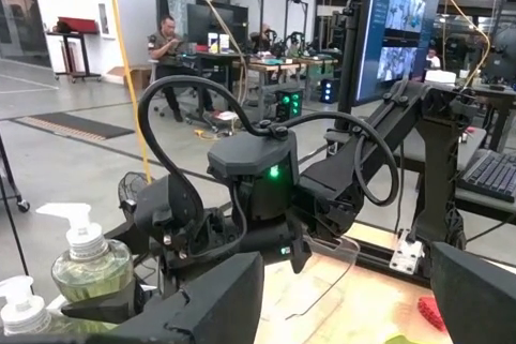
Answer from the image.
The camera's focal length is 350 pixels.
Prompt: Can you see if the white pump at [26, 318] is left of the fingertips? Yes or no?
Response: yes

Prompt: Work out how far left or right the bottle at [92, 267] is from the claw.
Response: left: 214 millimetres

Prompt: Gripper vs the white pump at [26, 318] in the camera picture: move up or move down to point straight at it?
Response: down

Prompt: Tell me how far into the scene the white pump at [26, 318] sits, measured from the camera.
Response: 262 millimetres

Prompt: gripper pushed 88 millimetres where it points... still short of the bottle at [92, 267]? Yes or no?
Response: yes

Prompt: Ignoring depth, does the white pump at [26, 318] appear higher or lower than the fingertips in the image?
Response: lower

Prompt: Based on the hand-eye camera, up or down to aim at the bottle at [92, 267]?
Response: down

